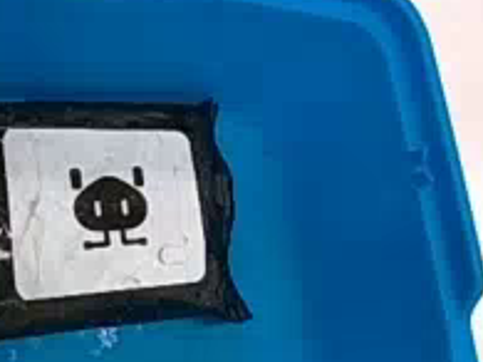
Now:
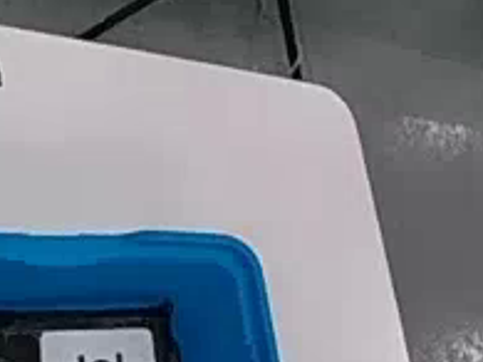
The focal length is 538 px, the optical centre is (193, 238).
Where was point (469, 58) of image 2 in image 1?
out of view
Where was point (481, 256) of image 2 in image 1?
out of view
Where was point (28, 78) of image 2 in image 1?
out of view
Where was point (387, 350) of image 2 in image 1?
out of view
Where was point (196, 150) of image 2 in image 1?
out of view
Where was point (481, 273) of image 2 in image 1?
out of view
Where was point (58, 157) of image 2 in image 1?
out of view
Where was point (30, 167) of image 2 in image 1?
out of view
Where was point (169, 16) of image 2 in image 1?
out of view
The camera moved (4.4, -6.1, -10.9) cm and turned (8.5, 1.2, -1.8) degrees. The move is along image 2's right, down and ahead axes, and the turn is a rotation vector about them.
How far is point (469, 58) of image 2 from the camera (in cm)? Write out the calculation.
Same point in image 1: out of view, so can't triangulate
Depth by eye ≈ 214.6 cm
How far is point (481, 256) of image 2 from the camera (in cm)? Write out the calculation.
Same point in image 1: out of view, so can't triangulate
Depth by eye ≈ 180.9 cm
